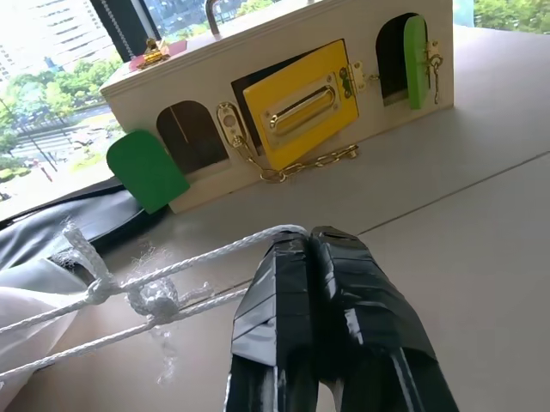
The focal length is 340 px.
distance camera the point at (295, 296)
0.064 m
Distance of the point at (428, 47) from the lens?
0.281 m
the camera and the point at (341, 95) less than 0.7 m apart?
yep
